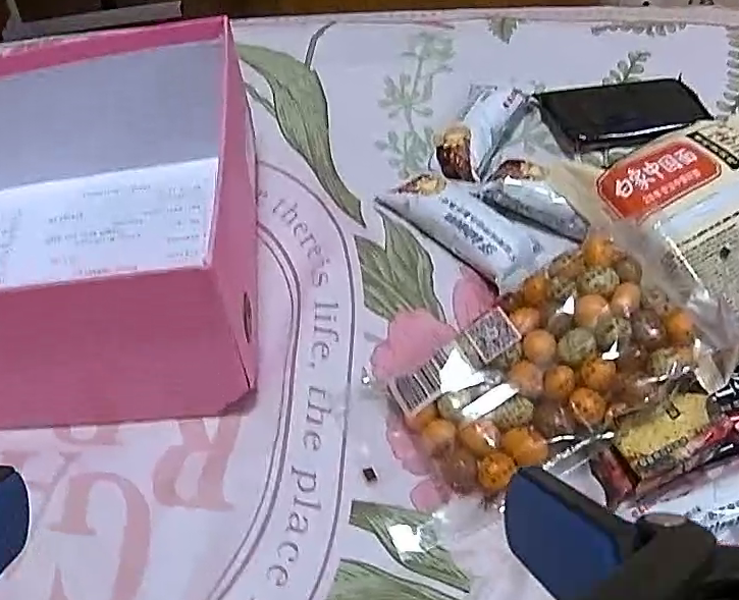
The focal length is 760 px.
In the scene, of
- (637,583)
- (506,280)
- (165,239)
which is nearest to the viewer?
(637,583)

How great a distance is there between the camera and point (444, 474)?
354mm

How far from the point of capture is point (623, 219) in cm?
40.8

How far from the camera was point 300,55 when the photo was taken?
1.932 ft

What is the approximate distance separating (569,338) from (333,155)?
0.720 feet

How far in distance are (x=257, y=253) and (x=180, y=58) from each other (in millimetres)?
130

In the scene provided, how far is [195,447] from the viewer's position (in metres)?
0.37

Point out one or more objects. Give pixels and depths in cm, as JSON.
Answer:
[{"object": "black pouch", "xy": [621, 109], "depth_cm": 50.4}, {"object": "open pink box", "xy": [5, 349], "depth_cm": 32.2}, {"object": "white noodle packet", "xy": [729, 198], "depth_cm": 40.5}]

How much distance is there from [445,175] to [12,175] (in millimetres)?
299

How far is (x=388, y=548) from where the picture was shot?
33.4cm

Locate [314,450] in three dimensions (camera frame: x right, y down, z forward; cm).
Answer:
(-2.6, 7.3, 36.7)

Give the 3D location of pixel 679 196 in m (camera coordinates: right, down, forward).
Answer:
(0.176, -0.058, 0.404)

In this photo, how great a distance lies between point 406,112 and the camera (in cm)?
52.2

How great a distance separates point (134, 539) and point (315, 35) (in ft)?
1.44

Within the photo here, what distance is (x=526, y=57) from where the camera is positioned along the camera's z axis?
1.881 ft

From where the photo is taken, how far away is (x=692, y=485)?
329 millimetres

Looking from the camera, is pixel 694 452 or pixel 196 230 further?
pixel 196 230

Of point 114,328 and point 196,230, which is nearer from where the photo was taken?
point 114,328
